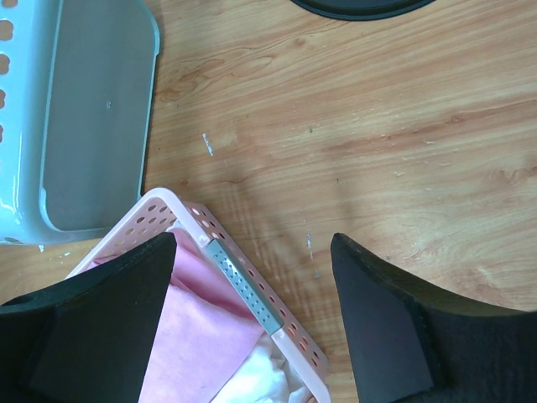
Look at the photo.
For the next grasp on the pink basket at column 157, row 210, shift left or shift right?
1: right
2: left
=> 2
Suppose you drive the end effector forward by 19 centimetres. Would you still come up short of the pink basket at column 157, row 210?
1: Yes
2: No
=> 2
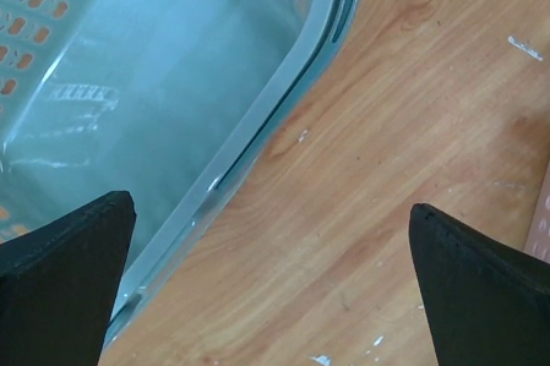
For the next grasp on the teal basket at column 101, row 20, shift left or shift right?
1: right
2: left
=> 2
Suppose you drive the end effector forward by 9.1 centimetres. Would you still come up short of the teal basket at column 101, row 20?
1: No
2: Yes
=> 2
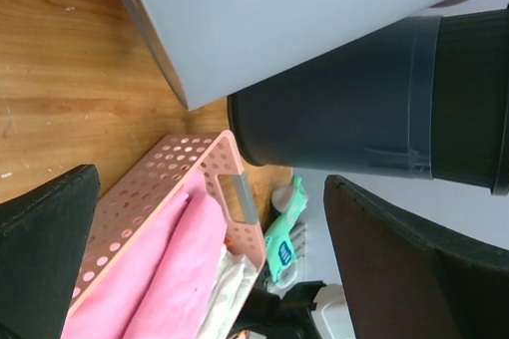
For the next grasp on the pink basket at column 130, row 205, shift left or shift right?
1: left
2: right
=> 1
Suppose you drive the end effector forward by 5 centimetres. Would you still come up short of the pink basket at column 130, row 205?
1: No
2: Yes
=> 2
